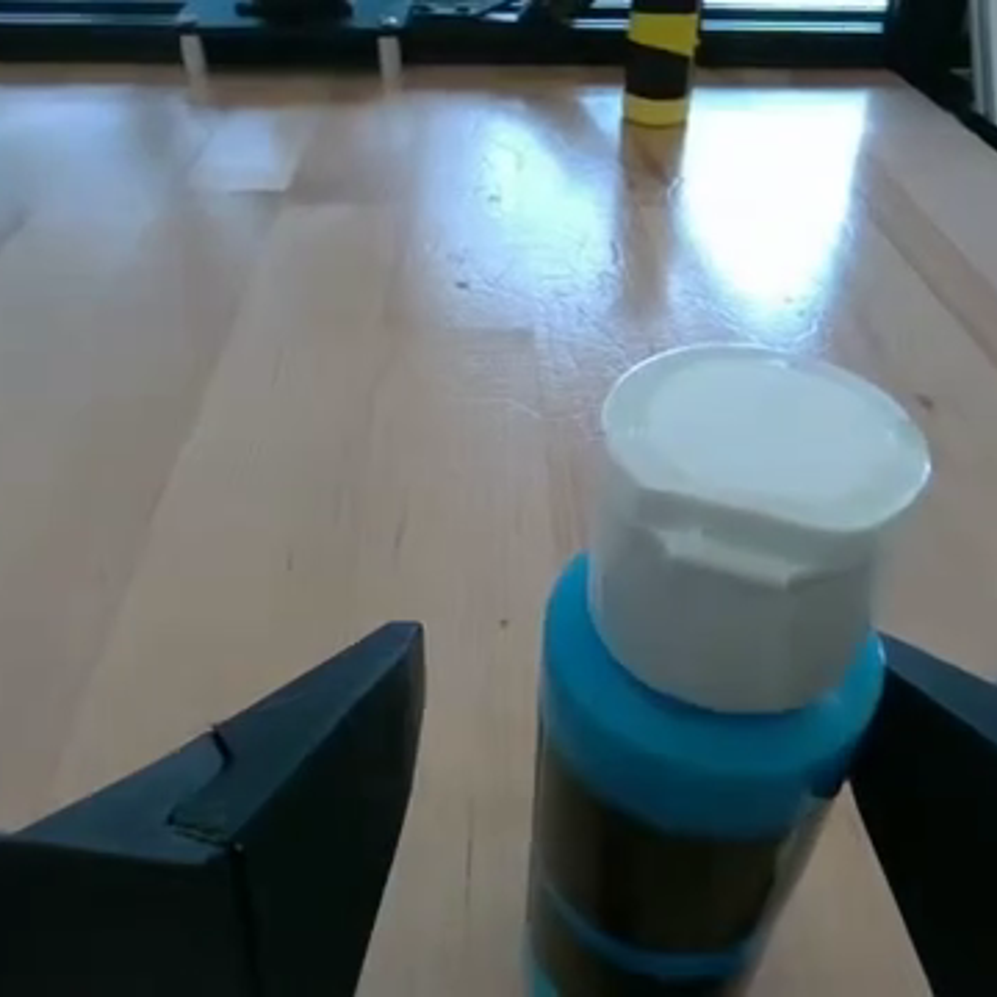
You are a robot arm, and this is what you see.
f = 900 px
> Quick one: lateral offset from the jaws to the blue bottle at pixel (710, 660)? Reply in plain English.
It comes to 4 millimeters to the right.
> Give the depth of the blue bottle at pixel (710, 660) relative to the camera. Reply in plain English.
Estimated at 74 millimeters.
